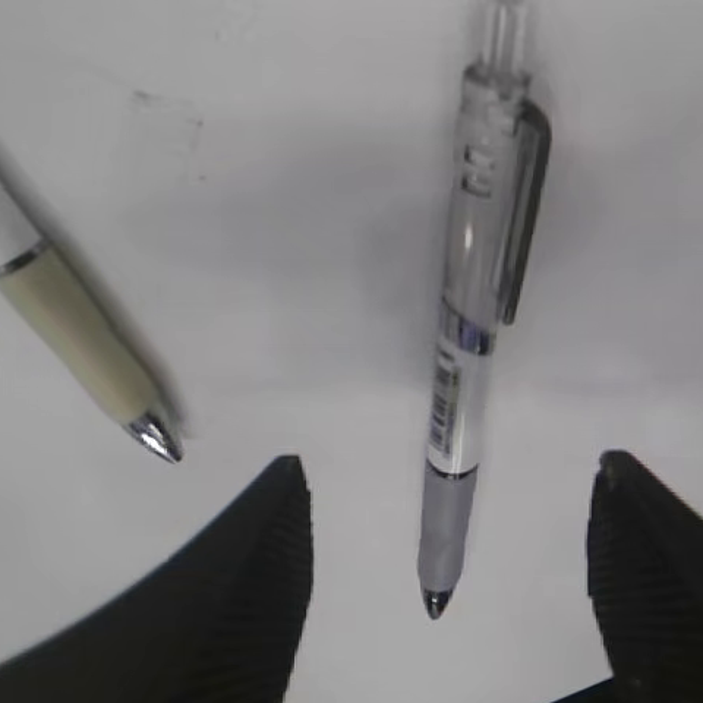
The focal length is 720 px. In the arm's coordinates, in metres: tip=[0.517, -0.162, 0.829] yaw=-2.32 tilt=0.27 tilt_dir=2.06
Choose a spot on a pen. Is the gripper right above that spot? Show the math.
Pen: at (21, 259)
Where the gripper would land: (455, 369)
Offset right in the picture ≈ -0.081 m
Offset up in the picture ≈ 0.020 m
Picture right, in the arm's axes = (cos(yaw), sin(yaw)) = (cos(-2.32), sin(-2.32)) = (-0.681, -0.732)
Picture up, in the arm's axes = (-sin(yaw), cos(yaw)) = (0.732, -0.681)
Move = offset right · picture right + offset up · picture up = -0.081 · (-0.681, -0.732) + 0.020 · (0.732, -0.681) = (0.070, 0.046) m
Goal = tip + move = (0.517, -0.162) + (0.070, 0.046) = (0.587, -0.116) m
Distance to move = √(0.070² + 0.046²) = 0.084 m
Lined up (within 0.02 m)? 0.084 ≥ 0.02, so no
